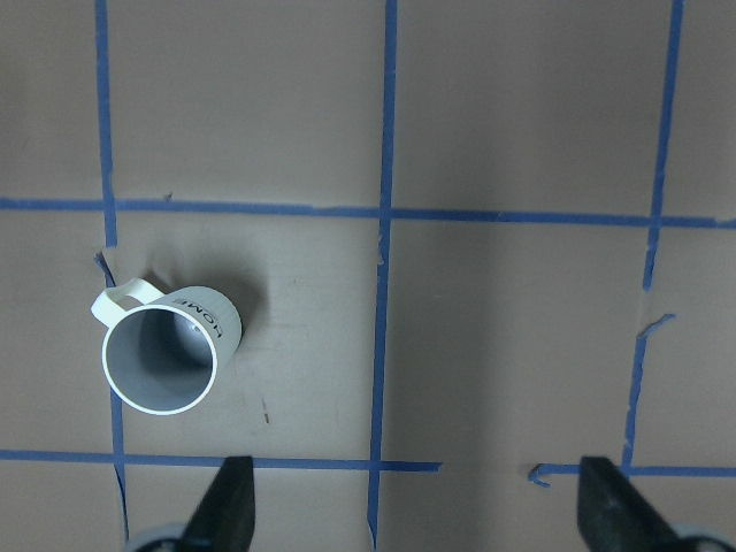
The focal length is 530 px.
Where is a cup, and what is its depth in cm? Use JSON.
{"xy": [167, 345], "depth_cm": 42.3}
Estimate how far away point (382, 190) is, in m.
0.395
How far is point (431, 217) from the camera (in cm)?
39.9
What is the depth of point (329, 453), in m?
0.445
